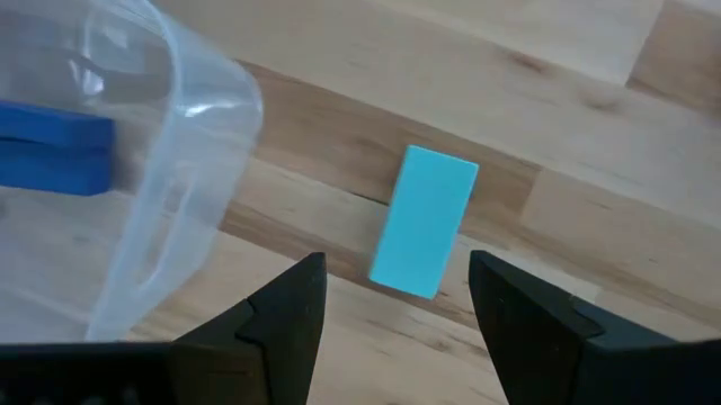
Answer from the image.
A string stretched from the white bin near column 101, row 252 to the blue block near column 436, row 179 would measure 7.6 inches.
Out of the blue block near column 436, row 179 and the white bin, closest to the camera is the blue block.
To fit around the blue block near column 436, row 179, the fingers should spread 1.2 inches.
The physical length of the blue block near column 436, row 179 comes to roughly 2.4 inches.
